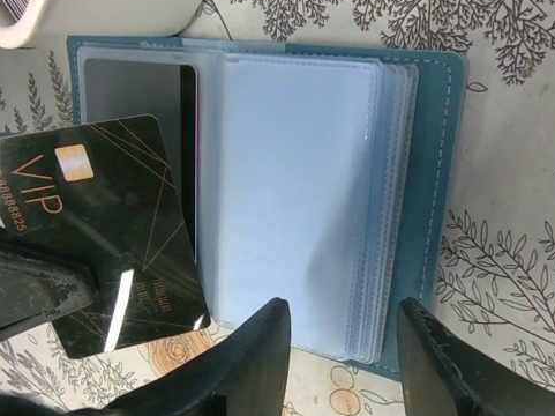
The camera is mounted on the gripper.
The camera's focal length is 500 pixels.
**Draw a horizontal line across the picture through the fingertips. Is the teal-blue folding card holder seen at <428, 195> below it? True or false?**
false

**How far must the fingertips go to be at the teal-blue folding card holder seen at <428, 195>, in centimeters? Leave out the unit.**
4.3

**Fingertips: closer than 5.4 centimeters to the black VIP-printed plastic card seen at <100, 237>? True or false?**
false

